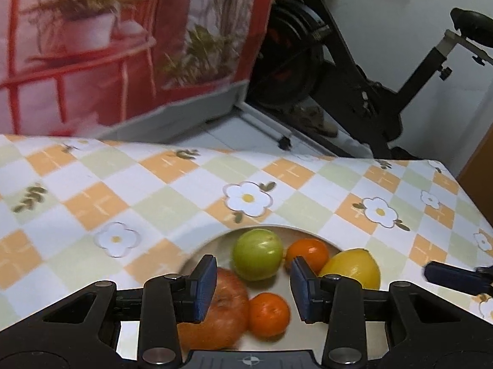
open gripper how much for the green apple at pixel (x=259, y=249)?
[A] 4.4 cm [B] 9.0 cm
A

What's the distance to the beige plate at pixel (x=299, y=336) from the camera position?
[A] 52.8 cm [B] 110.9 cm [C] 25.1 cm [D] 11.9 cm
C

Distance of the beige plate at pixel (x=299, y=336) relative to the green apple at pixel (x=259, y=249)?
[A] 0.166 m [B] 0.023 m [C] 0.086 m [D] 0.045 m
C

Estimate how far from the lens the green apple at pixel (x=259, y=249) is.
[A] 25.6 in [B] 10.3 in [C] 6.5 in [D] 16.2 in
B

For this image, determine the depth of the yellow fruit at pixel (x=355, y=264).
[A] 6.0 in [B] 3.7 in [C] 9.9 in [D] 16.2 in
C

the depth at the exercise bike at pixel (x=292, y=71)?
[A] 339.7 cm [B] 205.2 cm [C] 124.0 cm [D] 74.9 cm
C

